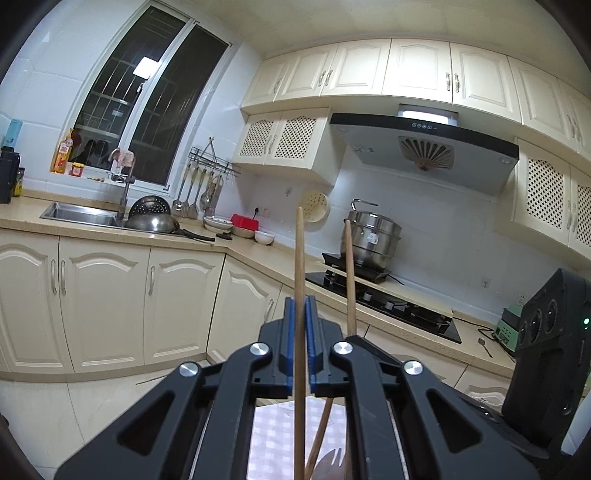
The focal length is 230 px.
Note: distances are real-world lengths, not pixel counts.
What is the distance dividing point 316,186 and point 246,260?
77.7 cm

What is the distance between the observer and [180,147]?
1343 mm

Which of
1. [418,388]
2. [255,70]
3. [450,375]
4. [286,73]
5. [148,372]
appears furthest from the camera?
[255,70]

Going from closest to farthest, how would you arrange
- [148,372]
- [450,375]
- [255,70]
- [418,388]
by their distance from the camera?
[418,388] → [450,375] → [148,372] → [255,70]

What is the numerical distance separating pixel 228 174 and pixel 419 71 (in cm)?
150.9

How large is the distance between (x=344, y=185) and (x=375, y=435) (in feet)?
4.982

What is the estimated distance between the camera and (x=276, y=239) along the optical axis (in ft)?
5.695

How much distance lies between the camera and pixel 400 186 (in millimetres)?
1254

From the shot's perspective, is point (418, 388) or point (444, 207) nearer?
point (418, 388)

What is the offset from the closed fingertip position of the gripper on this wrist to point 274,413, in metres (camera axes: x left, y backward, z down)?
(0.039, -0.175, 0.243)

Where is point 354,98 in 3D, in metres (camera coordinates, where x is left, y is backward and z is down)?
(-0.308, -1.017, -0.807)

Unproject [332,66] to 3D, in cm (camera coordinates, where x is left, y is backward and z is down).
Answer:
(-21.5, -107.2, -112.3)

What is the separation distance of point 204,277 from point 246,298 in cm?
25.7

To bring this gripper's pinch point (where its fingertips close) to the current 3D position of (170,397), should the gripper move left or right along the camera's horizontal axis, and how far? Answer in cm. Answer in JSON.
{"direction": "left", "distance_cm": 3.9}

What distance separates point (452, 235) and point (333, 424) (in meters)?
1.174

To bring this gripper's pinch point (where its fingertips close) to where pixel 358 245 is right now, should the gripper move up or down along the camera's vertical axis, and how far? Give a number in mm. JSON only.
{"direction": "up", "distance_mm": 43}

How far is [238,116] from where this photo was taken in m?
1.546

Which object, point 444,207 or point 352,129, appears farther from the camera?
point 444,207

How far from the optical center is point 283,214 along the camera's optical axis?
1.712 metres

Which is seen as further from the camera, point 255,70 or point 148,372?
point 255,70

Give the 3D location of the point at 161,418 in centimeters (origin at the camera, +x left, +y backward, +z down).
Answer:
(4.2, -4.5, 5.3)

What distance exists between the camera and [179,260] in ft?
3.157

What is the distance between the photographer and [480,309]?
3.065ft

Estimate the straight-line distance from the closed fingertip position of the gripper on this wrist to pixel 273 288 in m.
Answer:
0.879

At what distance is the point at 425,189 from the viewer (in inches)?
46.07

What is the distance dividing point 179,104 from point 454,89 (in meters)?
1.683

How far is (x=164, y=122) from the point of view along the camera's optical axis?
1.187 meters
